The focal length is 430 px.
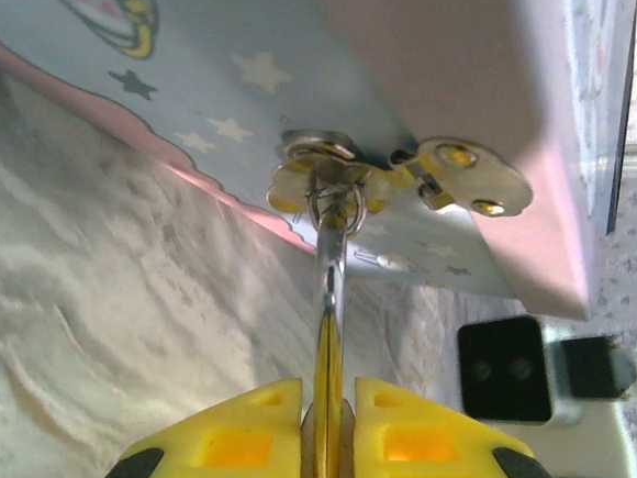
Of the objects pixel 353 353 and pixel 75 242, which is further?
pixel 353 353

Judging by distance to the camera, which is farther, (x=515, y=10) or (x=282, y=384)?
(x=282, y=384)

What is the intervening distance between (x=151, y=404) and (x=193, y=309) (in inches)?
0.88

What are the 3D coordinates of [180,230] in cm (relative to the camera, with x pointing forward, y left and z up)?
(9.6, 3.1, 0.2)

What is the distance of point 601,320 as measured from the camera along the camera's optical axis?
0.64 m

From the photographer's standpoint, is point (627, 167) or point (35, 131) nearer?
point (35, 131)

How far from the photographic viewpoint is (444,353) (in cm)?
23.8

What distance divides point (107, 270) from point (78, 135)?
0.084 ft

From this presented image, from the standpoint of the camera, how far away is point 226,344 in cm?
10.9

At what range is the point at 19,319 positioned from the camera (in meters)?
0.07

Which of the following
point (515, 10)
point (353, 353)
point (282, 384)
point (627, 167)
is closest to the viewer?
point (515, 10)

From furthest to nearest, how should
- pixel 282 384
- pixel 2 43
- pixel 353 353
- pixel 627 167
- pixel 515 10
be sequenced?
pixel 627 167 > pixel 353 353 > pixel 282 384 > pixel 2 43 > pixel 515 10

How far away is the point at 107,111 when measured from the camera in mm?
72

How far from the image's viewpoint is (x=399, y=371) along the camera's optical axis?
0.19 m

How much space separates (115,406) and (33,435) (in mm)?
15

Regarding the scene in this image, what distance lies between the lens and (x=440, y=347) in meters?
0.23

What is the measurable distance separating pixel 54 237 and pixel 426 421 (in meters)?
0.07

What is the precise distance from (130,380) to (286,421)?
0.04m

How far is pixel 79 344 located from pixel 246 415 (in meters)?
0.04

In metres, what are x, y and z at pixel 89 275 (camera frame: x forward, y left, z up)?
(0.080, 0.043, -0.007)

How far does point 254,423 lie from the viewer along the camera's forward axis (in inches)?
2.77

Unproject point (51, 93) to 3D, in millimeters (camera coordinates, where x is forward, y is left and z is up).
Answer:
(71, 45, 24)

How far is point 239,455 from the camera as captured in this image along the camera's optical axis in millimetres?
69
